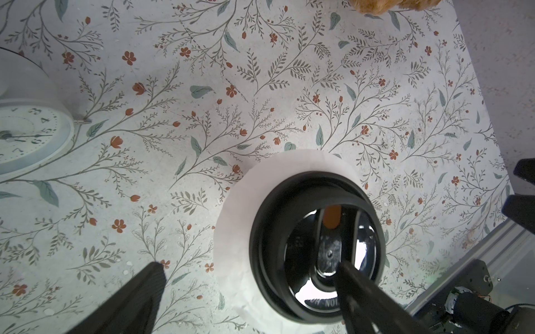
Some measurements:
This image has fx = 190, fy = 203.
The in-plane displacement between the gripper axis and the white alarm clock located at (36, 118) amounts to twenty-one centimetres left and four centimetres up.
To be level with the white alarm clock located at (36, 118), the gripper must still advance twelve centimetres.
